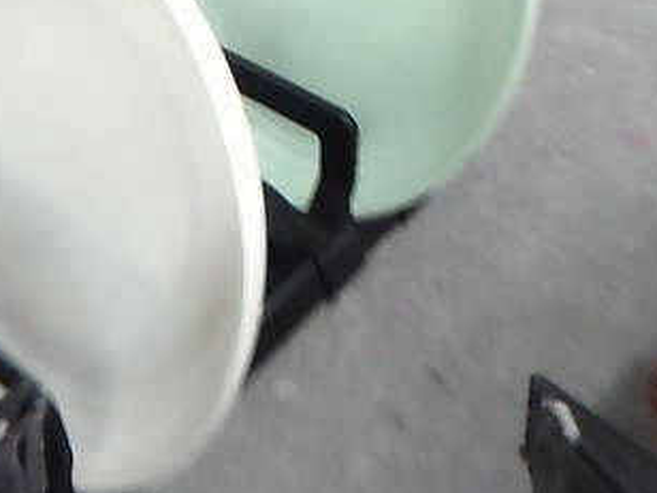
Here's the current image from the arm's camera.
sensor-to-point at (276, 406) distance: 38 centimetres
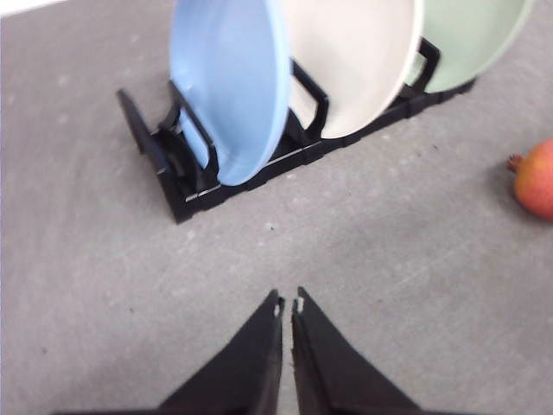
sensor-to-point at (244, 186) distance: 41 centimetres
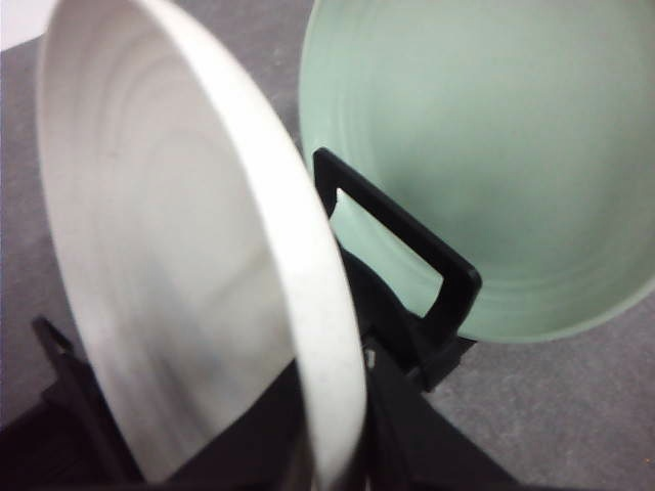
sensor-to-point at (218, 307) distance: 17 centimetres
